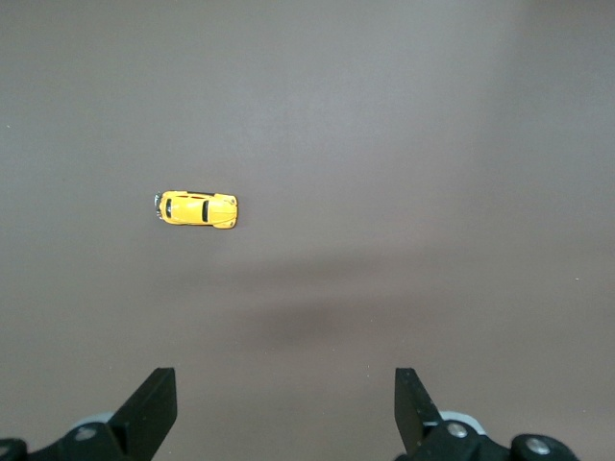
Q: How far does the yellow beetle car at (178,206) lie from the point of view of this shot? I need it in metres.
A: around 0.502 metres
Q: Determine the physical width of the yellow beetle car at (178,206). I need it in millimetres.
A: around 45 millimetres
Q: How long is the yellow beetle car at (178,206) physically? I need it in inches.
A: around 4.4 inches
